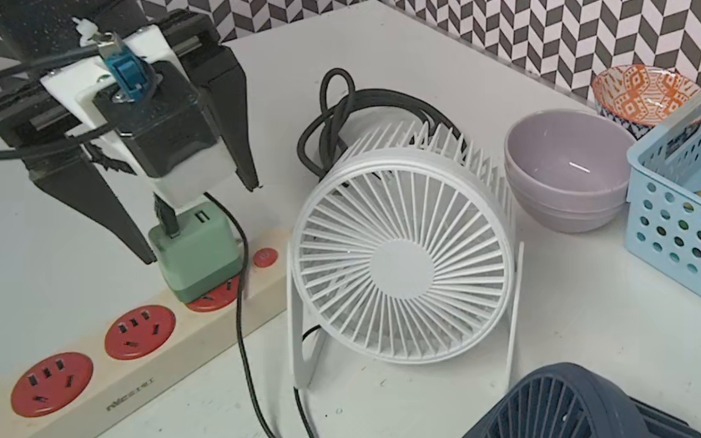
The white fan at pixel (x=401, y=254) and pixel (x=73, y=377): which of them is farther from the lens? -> pixel (x=73, y=377)
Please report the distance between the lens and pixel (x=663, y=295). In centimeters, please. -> roughly 38.6 cm
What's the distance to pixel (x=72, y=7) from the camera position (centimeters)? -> roughly 28.0 cm
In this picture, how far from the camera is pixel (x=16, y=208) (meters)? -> roughly 0.544 m
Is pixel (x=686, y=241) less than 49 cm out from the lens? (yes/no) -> yes
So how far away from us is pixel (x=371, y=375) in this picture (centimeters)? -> roughly 37.5 cm
